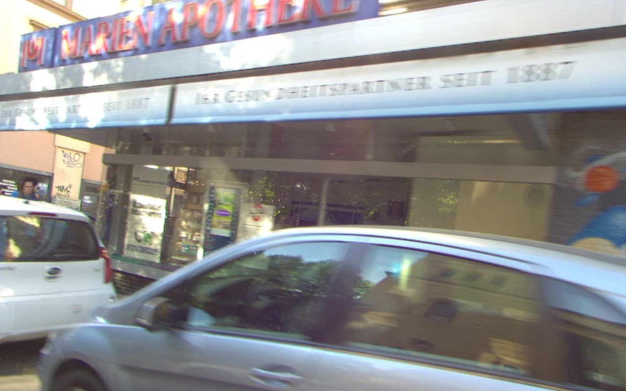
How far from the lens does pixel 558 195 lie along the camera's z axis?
4.62 meters

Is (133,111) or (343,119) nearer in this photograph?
(343,119)

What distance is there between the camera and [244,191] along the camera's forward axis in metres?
7.34

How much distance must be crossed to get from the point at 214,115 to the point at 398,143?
118 inches

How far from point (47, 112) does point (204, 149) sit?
357cm

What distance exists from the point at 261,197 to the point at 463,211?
2937 millimetres

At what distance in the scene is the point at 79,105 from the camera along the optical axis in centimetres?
669

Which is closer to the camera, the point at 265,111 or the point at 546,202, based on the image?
the point at 265,111

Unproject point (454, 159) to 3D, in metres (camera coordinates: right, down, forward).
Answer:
(1.82, -0.44, 5.99)

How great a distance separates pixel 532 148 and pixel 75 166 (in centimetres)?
2225

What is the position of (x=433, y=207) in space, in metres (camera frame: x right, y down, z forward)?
(1.58, 0.15, 6.05)

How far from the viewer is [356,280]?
196 cm

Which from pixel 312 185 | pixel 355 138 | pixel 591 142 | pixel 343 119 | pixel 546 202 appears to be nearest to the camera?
pixel 343 119

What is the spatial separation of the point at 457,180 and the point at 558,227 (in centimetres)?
110

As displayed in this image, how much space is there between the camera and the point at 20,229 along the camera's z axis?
16.2 ft

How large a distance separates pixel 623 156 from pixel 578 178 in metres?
0.41

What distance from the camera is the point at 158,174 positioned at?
27.8 feet

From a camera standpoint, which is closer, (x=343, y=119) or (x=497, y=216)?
(x=343, y=119)

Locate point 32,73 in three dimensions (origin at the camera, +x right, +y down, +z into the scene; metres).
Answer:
(-4.22, -1.75, 7.44)

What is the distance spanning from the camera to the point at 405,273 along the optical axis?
195 centimetres

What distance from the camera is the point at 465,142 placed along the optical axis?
19.5 feet

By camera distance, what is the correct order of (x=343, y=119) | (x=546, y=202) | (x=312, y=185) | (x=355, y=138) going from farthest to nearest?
(x=312, y=185) > (x=355, y=138) > (x=546, y=202) > (x=343, y=119)

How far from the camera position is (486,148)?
576cm
